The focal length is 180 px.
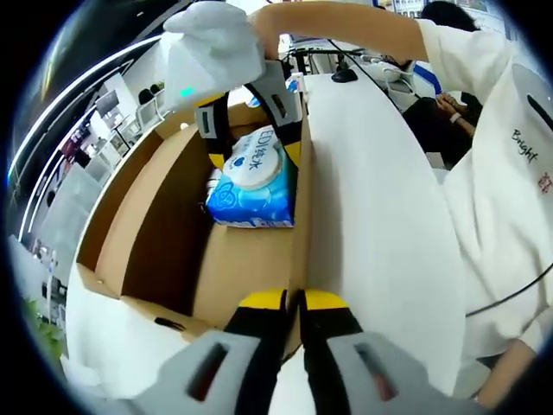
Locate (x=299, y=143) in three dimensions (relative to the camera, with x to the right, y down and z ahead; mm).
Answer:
(10, -69, 179)

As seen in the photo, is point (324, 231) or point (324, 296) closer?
point (324, 296)

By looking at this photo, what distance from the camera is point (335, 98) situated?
389 mm

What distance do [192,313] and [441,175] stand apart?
0.39m

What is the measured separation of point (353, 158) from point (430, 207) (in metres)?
0.13

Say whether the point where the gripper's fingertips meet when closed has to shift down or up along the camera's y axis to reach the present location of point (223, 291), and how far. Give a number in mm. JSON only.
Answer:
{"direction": "down", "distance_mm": 39}

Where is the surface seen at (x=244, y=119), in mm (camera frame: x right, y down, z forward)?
(-71, -144, 259)

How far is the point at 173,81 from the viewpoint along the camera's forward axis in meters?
0.08

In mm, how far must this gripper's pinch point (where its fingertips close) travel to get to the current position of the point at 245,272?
77

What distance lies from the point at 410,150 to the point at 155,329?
47.7cm

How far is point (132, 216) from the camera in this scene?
0.15 meters

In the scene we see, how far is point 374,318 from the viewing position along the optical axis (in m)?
0.14

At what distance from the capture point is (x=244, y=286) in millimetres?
176

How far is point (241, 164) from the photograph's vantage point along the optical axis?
0.19 meters

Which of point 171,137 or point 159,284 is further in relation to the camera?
point 171,137

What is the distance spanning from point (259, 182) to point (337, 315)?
13.5 centimetres

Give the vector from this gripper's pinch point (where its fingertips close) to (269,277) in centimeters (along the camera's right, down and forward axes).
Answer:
(-1.8, 1.8, 5.3)

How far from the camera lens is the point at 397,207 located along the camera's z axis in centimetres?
19.6

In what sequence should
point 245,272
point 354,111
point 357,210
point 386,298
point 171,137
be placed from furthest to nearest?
point 354,111 → point 171,137 → point 357,210 → point 245,272 → point 386,298

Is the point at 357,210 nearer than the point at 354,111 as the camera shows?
Yes

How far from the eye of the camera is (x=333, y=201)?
22.1cm

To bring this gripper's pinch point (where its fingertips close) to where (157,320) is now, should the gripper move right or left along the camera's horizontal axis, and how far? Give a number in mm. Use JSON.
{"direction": "left", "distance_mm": 93}

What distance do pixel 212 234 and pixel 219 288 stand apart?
0.07 m

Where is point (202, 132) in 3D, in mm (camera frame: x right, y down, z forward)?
(-100, -89, 179)

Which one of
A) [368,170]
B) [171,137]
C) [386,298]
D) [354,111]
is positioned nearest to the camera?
[386,298]

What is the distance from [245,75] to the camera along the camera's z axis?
0.310 feet

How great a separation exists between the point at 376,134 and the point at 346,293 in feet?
0.88
